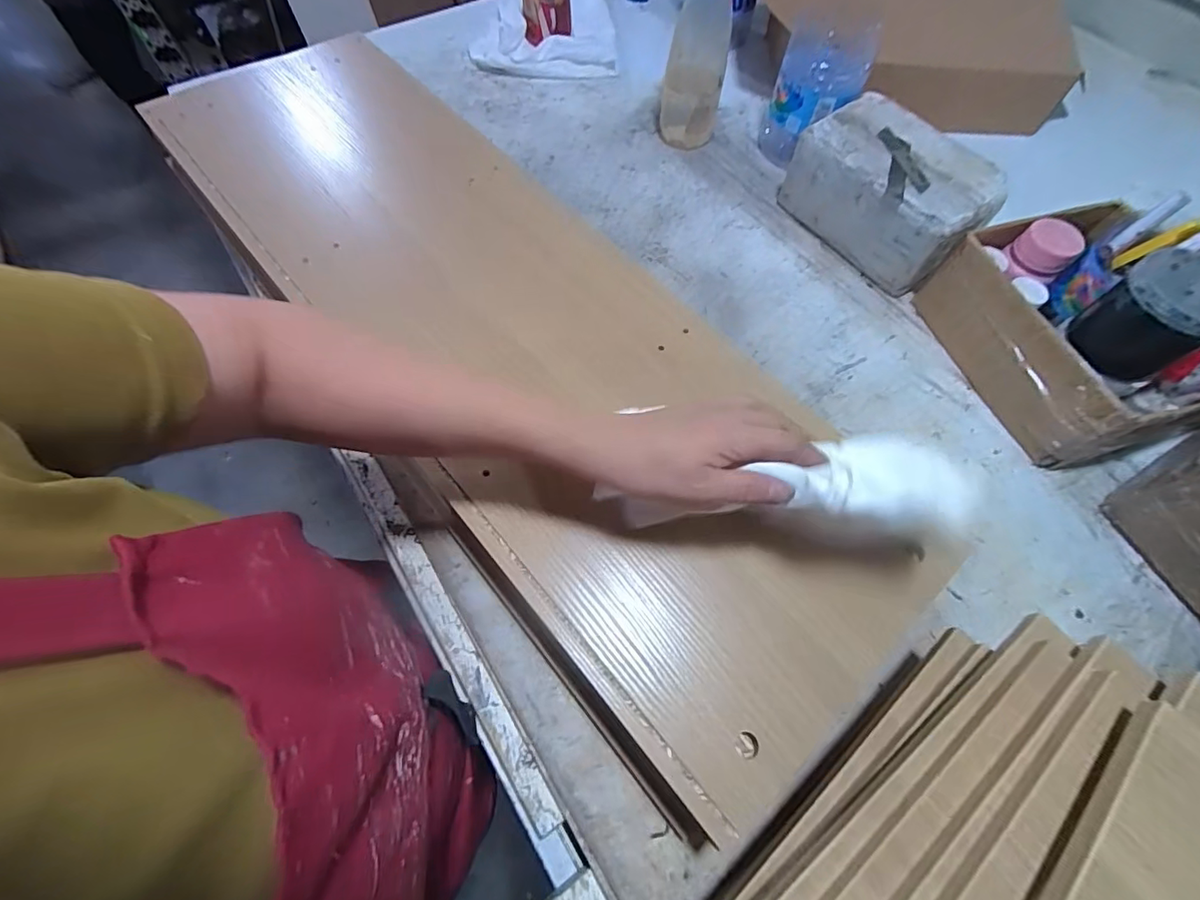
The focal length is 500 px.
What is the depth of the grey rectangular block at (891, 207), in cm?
59.4
